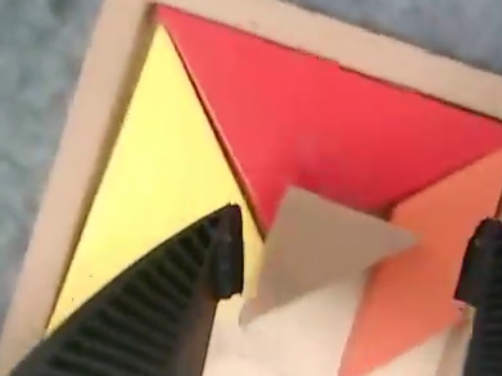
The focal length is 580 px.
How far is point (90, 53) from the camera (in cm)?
14.3
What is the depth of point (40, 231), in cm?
14.4
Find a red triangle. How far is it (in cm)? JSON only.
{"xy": [321, 127], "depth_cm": 14.4}
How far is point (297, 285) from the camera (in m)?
0.142
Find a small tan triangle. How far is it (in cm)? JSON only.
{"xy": [321, 241], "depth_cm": 14.0}
